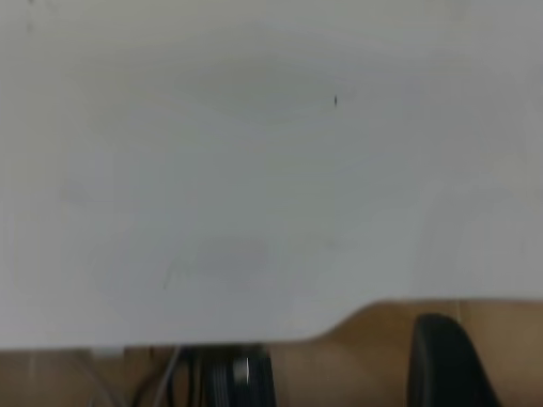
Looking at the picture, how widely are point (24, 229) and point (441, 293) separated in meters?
0.272

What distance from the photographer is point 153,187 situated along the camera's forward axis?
43.2 centimetres

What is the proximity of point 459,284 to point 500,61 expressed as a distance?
0.524 ft

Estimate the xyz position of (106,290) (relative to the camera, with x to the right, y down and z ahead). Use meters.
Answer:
(-0.105, 0.055, 0.417)

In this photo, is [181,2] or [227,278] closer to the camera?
[227,278]

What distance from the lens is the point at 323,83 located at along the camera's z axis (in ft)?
1.478

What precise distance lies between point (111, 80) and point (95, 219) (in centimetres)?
9.6

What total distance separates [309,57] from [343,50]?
0.024 metres

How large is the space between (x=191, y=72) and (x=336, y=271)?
0.548 feet

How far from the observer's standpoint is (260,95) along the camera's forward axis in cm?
44.7

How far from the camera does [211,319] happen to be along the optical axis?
416mm

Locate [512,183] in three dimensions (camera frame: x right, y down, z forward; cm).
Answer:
(16.2, -1.4, 44.2)

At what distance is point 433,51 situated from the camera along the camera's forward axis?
1.504ft

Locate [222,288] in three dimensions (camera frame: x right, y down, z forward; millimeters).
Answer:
(-31, 55, 420)

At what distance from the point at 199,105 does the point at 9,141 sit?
126 mm

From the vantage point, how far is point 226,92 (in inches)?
17.59

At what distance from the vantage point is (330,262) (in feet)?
1.398

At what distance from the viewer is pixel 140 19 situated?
45.4cm

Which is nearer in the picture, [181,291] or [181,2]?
[181,291]

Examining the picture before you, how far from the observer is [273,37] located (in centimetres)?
45.6
